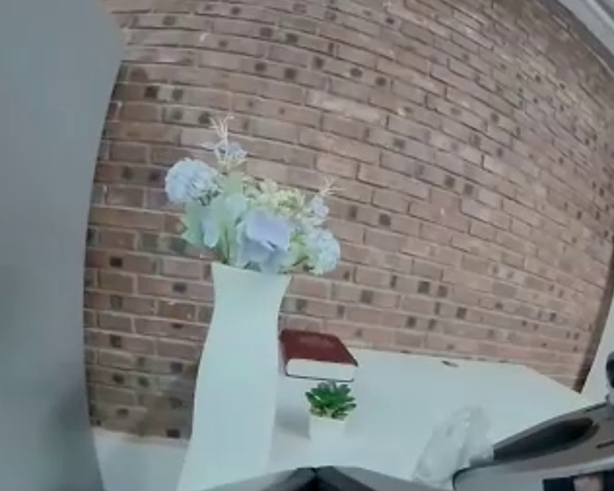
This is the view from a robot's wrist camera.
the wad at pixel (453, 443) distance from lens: 0.140 m
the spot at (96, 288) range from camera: 0.738 m
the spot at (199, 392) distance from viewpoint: 0.263 m
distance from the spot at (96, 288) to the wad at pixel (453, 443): 0.917 m
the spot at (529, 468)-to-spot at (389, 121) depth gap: 0.794 m
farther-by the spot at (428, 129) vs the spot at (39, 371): 0.467 m
